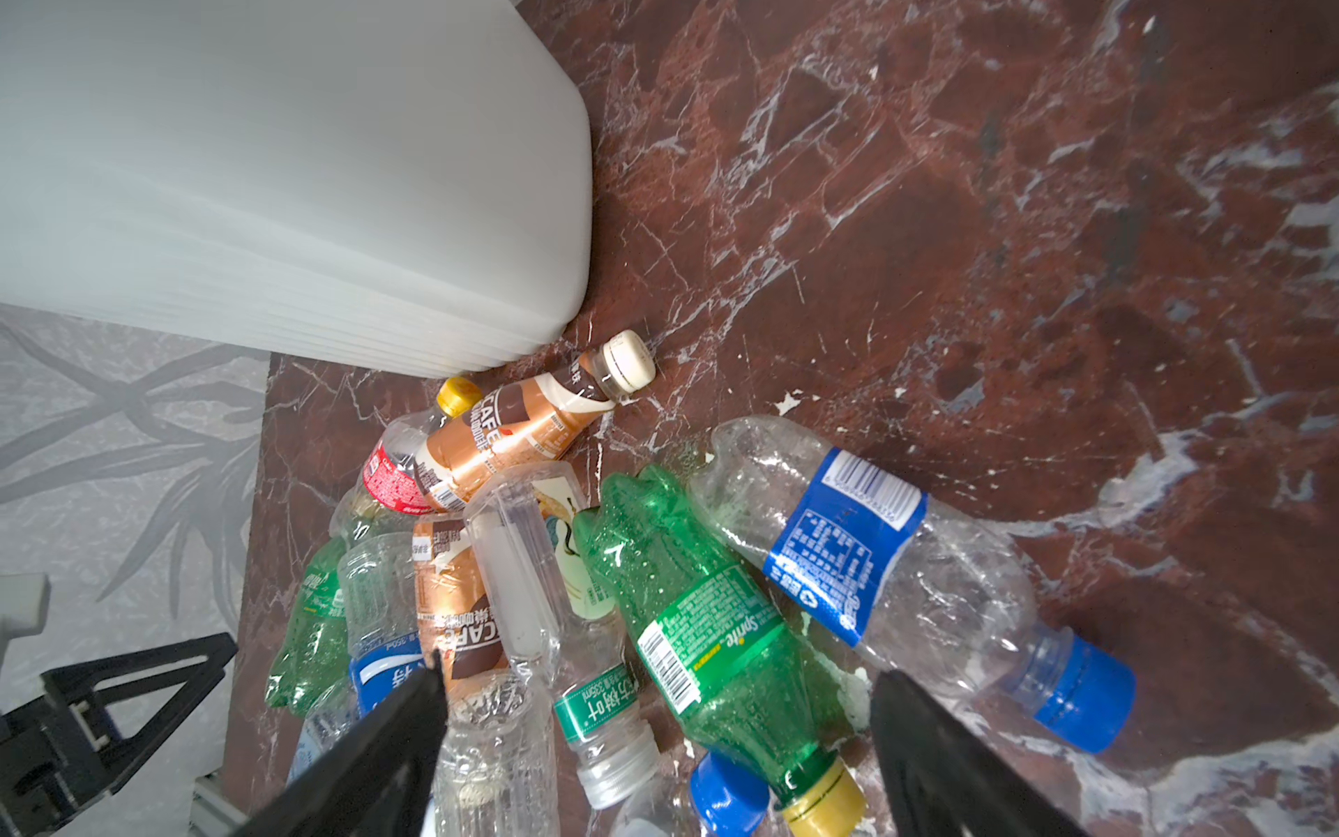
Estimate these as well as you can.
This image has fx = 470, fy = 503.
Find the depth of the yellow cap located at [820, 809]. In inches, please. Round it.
7 inches
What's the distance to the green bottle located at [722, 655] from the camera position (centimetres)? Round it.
19 centimetres
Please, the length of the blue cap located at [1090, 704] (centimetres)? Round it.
3 centimetres
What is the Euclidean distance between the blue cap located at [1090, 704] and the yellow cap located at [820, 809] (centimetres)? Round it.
9 centimetres
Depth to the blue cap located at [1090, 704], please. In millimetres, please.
146 millimetres
